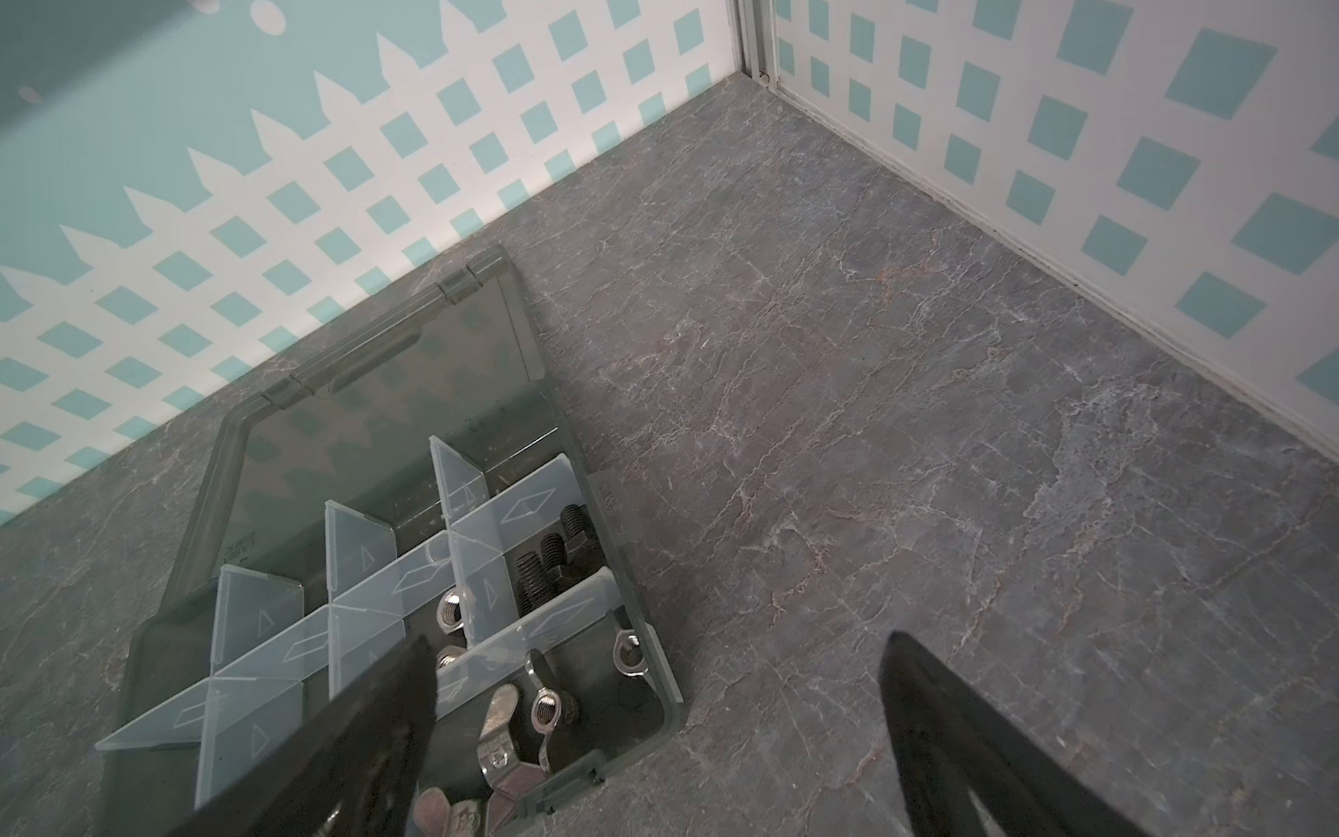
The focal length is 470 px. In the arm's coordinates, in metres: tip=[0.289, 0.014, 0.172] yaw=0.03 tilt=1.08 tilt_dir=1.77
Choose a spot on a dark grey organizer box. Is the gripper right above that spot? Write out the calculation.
Dark grey organizer box: pixel (328, 483)
Spot straight below the gripper: (757, 706)
Error right in the image ~ -0.322 m
Error up in the image ~ 0.151 m
Image right, in the arm's axes = (cos(yaw), sin(yaw)) = (cos(0.03), sin(0.03)) = (1.000, 0.030)
Image up, in the arm's axes = (-sin(yaw), cos(yaw)) = (-0.030, 1.000)
Move = error right * image right + error up * image up = -0.322 * (1.000, 0.030) + 0.151 * (-0.030, 1.000) = (-0.327, 0.141) m
Target = tip + move = (0.289, 0.014) + (-0.327, 0.141) = (-0.038, 0.155) m
Length of the move = sqrt((-0.327)**2 + 0.141**2) = 0.356 m
Lined up (within 0.02 m)? 0.356 >= 0.02, so no
